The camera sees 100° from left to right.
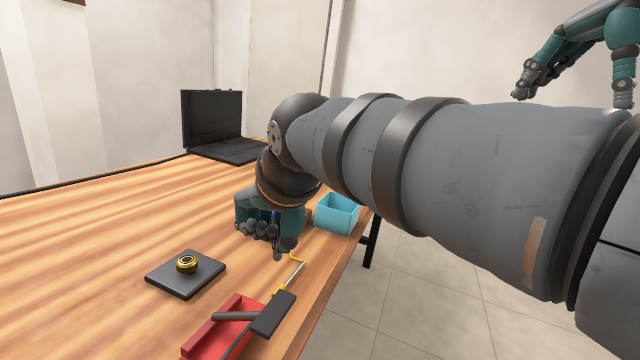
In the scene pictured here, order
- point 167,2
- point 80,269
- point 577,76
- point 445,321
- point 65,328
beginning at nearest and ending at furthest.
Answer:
1. point 65,328
2. point 80,269
3. point 445,321
4. point 577,76
5. point 167,2

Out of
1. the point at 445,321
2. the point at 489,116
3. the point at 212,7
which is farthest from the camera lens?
the point at 212,7

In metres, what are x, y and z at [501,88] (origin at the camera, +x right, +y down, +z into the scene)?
(1.628, -0.821, 2.418)

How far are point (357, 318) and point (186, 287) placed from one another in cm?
118.5

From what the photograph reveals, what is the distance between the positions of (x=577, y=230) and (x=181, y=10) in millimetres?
3709

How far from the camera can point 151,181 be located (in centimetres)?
111.7

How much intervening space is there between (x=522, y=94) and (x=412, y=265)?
187.1cm

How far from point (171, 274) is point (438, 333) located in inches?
58.04

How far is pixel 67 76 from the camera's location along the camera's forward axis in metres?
1.758

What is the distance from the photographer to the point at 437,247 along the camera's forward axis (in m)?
2.346

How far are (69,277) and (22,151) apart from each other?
2.216 m

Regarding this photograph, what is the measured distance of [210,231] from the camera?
0.843 meters

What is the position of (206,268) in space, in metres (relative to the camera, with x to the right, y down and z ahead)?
(-0.280, 0.218, 0.664)

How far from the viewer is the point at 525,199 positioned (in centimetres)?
7.0

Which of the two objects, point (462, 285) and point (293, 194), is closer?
point (293, 194)

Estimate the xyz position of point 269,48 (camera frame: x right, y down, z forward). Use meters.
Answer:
(-0.548, -1.427, 2.926)

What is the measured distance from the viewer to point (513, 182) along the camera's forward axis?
0.238 feet

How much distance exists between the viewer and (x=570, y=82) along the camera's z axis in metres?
2.233

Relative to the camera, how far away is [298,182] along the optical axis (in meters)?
0.232

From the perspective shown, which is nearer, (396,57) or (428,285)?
(428,285)

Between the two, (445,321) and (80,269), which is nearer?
(80,269)

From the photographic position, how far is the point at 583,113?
0.072 m

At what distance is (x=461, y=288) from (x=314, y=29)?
103.11 inches
